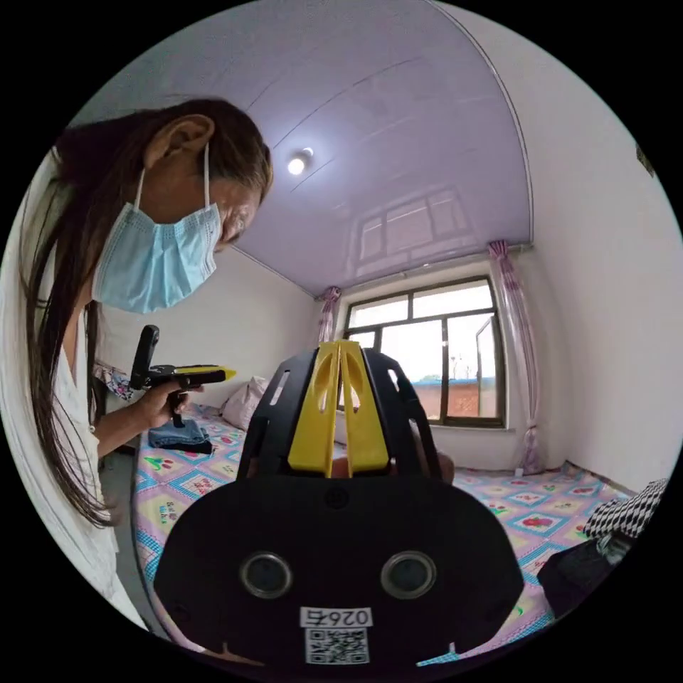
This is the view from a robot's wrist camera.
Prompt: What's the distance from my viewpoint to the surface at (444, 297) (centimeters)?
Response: Roughly 223.1 centimeters.

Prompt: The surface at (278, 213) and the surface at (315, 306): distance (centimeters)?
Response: It's about 153.0 centimeters.

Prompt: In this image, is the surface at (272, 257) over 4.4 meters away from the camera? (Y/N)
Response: N

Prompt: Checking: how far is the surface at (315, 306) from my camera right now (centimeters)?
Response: The depth is 303.2 centimeters.

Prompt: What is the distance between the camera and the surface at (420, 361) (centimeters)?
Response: Looks like 224.4 centimeters.

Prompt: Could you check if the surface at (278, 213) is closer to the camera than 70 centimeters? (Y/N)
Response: N

